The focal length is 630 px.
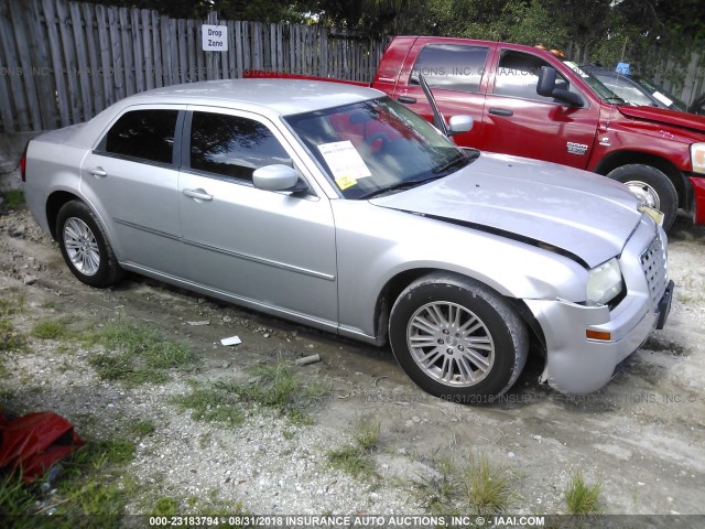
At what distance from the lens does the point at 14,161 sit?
763cm

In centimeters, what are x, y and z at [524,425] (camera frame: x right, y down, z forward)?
(97, 90, 351)

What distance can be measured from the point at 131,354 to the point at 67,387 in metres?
0.48

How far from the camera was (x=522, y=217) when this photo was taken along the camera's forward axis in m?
3.63

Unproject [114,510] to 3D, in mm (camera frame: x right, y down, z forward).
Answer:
(-1068, 1103, 2805)

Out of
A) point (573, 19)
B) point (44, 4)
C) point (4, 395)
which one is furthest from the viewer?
point (573, 19)

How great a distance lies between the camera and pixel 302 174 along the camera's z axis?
393cm

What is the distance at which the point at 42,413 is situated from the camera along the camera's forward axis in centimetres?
313

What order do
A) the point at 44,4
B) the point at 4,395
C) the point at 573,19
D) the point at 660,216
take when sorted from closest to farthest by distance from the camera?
the point at 4,395
the point at 660,216
the point at 44,4
the point at 573,19

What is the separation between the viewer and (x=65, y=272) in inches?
225

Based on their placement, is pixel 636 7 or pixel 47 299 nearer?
pixel 47 299

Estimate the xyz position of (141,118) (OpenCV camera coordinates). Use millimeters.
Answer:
(-1607, -1112, 4770)

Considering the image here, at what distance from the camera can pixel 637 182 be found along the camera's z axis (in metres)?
6.46

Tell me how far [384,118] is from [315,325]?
5.25 feet

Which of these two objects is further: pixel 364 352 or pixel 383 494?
pixel 364 352

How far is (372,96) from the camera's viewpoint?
475cm

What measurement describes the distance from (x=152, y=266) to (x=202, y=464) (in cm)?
213

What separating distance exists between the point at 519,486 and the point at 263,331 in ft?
7.51

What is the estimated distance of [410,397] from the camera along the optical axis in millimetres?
3777

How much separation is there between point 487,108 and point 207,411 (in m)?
4.84

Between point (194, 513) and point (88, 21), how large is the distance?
736 centimetres

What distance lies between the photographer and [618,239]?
361 cm

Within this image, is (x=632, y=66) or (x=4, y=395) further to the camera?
(x=632, y=66)
